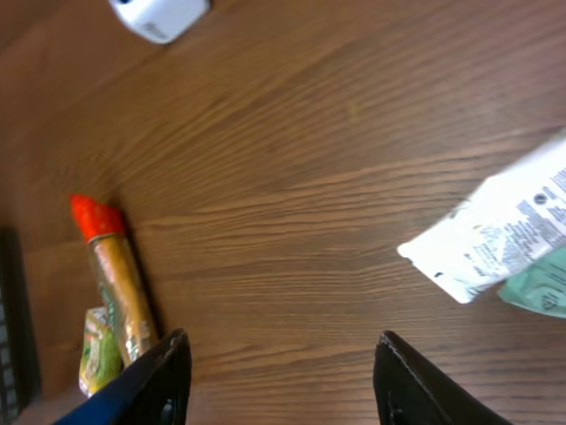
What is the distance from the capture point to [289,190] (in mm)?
398

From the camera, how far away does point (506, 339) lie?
0.303m

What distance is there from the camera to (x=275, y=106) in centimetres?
40.1

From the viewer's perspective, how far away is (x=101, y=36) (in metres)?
0.543

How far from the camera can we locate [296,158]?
391mm

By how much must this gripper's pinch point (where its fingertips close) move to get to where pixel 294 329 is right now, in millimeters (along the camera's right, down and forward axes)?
(12, 89, 309)

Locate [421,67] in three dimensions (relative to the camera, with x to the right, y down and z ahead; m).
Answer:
(0.118, -0.123, 0.325)

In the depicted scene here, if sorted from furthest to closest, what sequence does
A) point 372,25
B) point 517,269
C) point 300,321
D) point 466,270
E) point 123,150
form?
point 123,150 > point 300,321 > point 372,25 > point 466,270 > point 517,269

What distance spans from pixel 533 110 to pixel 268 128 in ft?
0.780

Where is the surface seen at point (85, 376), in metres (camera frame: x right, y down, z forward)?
(-0.286, 0.237, 0.549)

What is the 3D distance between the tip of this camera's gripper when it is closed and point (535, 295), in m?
0.252

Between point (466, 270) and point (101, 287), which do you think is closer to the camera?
point (466, 270)

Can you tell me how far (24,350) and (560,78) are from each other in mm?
842

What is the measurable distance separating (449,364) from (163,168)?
0.388m

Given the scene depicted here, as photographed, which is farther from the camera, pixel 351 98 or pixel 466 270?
pixel 351 98

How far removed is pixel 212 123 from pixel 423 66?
23.6 centimetres

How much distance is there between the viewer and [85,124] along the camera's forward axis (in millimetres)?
575

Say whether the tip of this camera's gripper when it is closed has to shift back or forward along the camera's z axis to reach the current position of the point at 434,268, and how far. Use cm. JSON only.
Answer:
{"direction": "forward", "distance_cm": 20.7}

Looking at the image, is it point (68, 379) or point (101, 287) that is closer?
point (101, 287)

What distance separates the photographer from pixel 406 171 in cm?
33.6

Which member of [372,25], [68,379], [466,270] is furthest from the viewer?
[68,379]

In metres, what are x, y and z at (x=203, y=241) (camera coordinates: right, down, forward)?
(-0.096, 0.035, 0.463)

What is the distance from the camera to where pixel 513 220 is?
263 mm

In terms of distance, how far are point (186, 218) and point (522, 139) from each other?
0.360m

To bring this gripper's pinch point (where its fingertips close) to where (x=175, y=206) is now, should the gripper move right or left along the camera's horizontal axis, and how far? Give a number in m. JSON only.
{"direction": "left", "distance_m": 0.136}

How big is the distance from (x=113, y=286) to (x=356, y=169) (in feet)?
1.091

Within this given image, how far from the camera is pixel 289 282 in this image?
40.4cm
